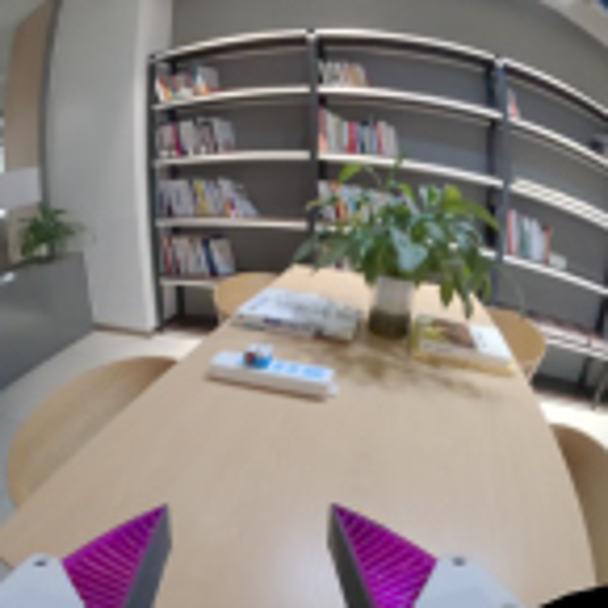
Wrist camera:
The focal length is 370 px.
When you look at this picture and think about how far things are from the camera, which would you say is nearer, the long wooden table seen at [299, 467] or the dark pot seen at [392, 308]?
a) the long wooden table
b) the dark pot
a) the long wooden table
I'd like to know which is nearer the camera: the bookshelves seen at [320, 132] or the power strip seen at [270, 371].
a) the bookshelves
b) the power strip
b) the power strip
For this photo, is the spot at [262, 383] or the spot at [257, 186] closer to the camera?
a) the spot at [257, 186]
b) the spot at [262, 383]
b) the spot at [262, 383]
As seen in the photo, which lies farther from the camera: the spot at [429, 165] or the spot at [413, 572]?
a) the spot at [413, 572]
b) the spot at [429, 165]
b) the spot at [429, 165]
